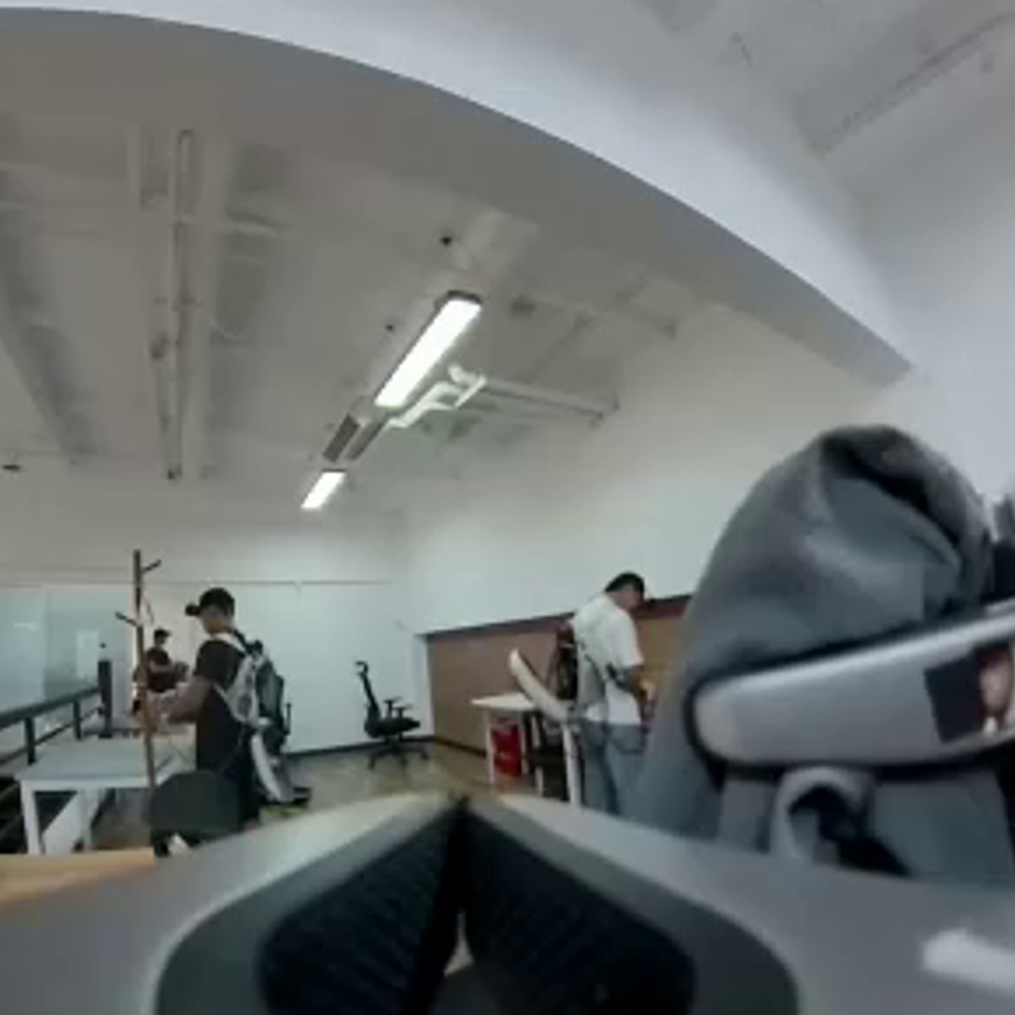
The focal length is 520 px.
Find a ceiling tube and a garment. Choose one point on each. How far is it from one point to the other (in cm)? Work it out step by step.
Ceiling tube: pixel (460, 309), depth: about 251.7 cm
Garment: pixel (600, 624), depth: about 259.6 cm
Gap across the image: about 173.9 cm
Depth gap = 259.6 - 251.7 = 7.9 cm
Total distance = sqrt(gap across the image^2 + depth gap^2) = sqrt(173.9^2 + 7.9^2) = 174.1 cm
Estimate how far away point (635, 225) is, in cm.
108.6
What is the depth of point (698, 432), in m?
3.007
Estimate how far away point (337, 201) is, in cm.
243.6
